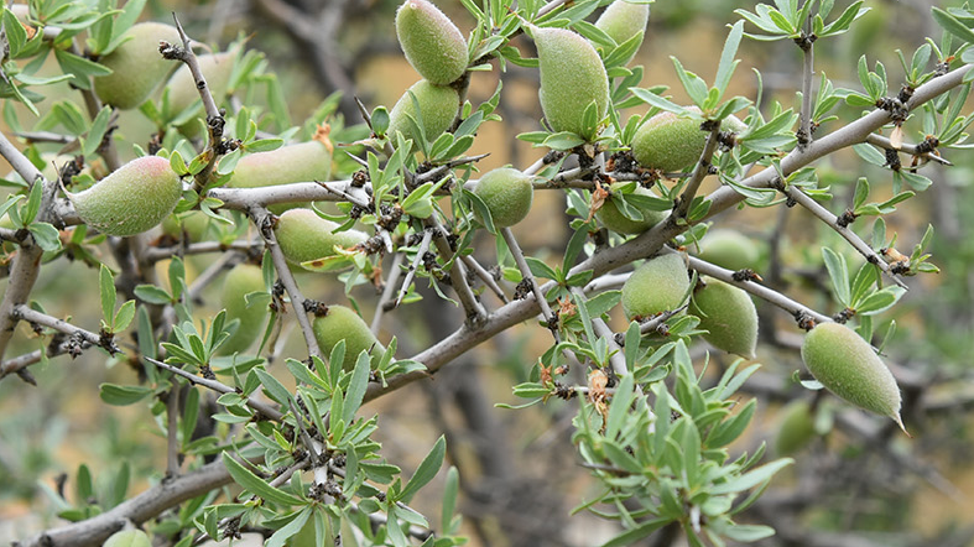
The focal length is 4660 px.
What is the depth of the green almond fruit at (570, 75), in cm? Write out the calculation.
Edge pixels: (568, 29), (580, 136)
True span ≈ 1.9 cm
Span in the image = √((580 − 568)² + (136 − 29)²) = 108 px
Distance from the camera = focal length × true span / span in the image = 4660 × 1.9 / 108 = 82.0 cm
